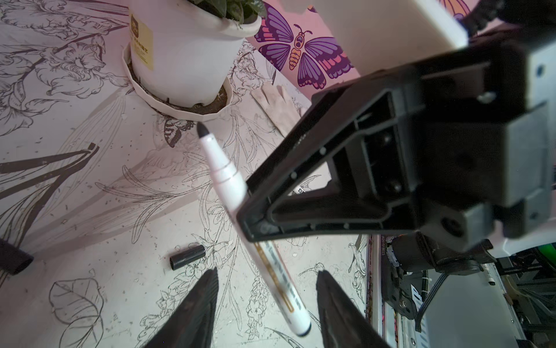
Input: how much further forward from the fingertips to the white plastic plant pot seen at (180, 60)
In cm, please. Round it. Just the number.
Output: 21
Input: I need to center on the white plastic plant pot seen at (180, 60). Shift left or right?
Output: left
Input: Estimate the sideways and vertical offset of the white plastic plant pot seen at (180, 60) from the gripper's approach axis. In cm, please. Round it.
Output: 10 left, 9 up
